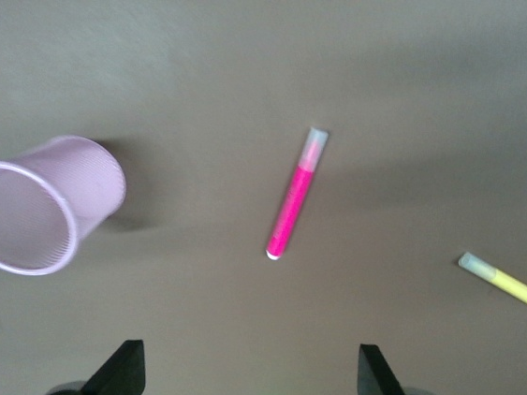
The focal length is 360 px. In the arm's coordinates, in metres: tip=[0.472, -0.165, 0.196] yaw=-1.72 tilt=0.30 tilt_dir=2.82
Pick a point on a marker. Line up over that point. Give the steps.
Marker: pixel (293, 201)
Going straight down, the gripper lands at: (273, 212)
Offset right in the picture ~ 0.019 m
Offset up in the picture ~ 0.014 m
Picture right, in the arm's axes = (cos(yaw), sin(yaw)) = (cos(-1.72), sin(-1.72)) = (-0.149, -0.989)
Picture up, in the arm's axes = (-sin(yaw), cos(yaw)) = (0.989, -0.149)
Move = offset right * picture right + offset up * picture up = 0.019 * (-0.149, -0.989) + 0.014 * (0.989, -0.149) = (0.011, -0.021) m
New position = tip + move = (0.472, -0.165) + (0.011, -0.021) = (0.483, -0.186) m
Distance to move = sqrt(0.011**2 + (-0.021)**2) = 0.024 m
Lined up already (within 0.02 m)? 0.024 >= 0.02, so no
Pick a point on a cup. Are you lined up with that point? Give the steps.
Cup: pixel (37, 201)
Going straight down, the gripper lands at: (273, 212)
Offset right in the picture ~ -0.218 m
Offset up in the picture ~ 0.021 m
Picture right, in the arm's axes = (cos(yaw), sin(yaw)) = (cos(-1.72), sin(-1.72)) = (-0.149, -0.989)
Picture up, in the arm's axes = (-sin(yaw), cos(yaw)) = (0.989, -0.149)
Move = offset right * picture right + offset up * picture up = -0.218 * (-0.149, -0.989) + 0.021 * (0.989, -0.149) = (0.053, 0.212) m
New position = tip + move = (0.472, -0.165) + (0.053, 0.212) = (0.525, 0.047) m
Distance to move = sqrt(0.053**2 + 0.212**2) = 0.219 m
Lined up (within 0.02 m)? 0.219 >= 0.02, so no
